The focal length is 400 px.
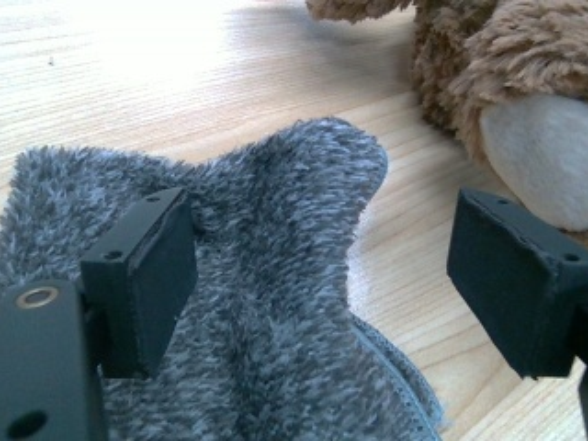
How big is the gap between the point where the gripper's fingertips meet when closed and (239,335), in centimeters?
4.6

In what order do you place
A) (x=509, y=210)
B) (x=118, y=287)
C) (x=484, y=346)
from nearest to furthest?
(x=118, y=287) < (x=509, y=210) < (x=484, y=346)

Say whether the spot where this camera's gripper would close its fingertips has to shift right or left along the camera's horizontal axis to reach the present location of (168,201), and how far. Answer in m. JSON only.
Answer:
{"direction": "left", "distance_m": 0.035}

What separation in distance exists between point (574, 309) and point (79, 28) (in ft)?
0.80

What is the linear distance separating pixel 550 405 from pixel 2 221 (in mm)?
204

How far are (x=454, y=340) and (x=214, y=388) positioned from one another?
0.09m

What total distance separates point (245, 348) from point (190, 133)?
0.11 m

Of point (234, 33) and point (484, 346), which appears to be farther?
point (234, 33)

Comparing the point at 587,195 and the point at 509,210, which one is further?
the point at 587,195

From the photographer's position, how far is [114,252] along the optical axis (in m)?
0.07

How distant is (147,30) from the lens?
8.53 inches

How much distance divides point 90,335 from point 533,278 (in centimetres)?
7.8

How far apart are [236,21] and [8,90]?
12.3cm

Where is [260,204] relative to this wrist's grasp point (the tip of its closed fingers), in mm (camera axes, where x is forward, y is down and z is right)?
(26, -1, -17)

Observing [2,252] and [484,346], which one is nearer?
[2,252]

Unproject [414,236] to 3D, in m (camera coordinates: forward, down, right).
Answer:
(0.174, 0.007, 0.053)

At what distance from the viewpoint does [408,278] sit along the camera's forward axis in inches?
6.42

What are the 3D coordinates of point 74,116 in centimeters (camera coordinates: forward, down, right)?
(17.9, -4.7, -9.9)

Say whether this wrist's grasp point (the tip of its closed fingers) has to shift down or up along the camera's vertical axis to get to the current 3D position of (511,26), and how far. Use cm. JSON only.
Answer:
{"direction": "up", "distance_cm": 5.8}

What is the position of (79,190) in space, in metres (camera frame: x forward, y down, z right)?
(0.141, -0.011, -0.075)

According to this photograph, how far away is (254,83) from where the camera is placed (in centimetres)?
20.7

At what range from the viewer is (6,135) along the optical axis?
0.17 metres

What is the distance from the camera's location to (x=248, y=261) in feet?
0.43

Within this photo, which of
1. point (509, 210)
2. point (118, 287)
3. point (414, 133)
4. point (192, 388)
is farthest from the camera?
point (414, 133)

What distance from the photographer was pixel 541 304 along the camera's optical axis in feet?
0.23

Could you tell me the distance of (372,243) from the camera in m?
0.17

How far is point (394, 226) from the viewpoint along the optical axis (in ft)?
0.57
